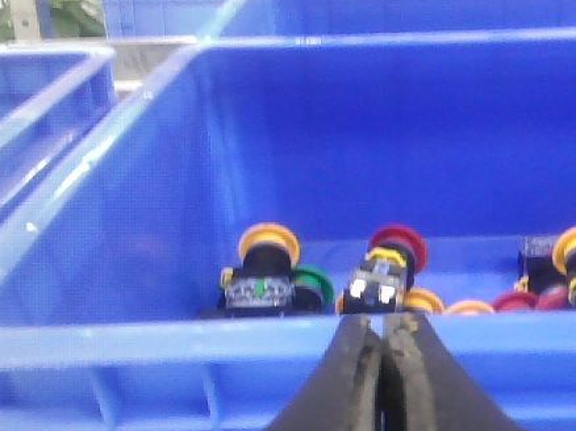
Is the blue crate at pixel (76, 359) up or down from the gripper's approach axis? down
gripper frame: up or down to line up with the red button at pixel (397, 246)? down
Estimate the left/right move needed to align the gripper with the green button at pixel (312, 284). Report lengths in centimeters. 3.7 centimeters to the left
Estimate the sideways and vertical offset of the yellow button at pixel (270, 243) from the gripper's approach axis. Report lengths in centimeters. 6.4 centimeters to the left, 8.5 centimeters down
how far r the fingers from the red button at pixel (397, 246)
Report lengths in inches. about 10.5 inches
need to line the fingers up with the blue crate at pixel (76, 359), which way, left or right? left
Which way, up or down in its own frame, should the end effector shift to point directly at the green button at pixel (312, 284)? down
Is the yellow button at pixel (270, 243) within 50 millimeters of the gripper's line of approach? no
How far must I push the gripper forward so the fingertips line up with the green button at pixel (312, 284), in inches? about 10.1 inches
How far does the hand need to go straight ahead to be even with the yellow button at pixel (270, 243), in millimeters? about 274 millimeters
